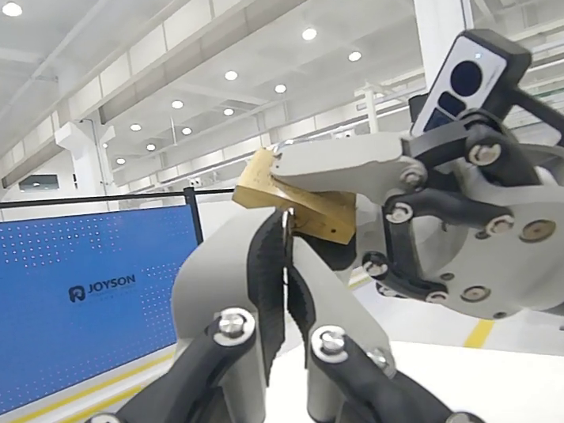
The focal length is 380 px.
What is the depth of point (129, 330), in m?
2.280
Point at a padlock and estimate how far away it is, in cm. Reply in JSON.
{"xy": [285, 197], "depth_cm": 13.5}
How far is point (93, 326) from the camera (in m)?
2.125
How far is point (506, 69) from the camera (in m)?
0.182
